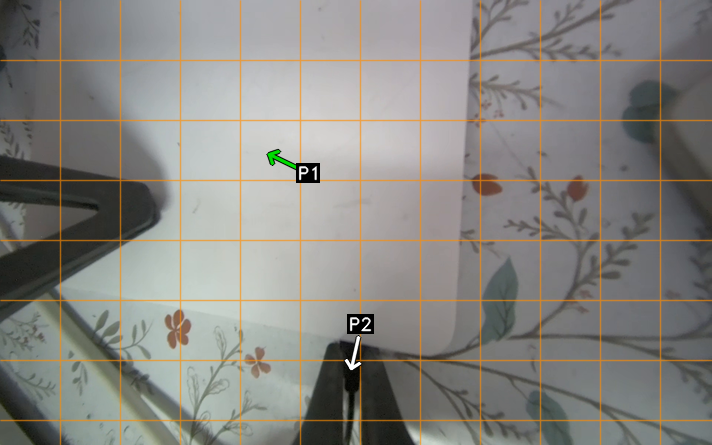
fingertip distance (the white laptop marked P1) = 7.8 centimetres
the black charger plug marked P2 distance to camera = 9.5 centimetres
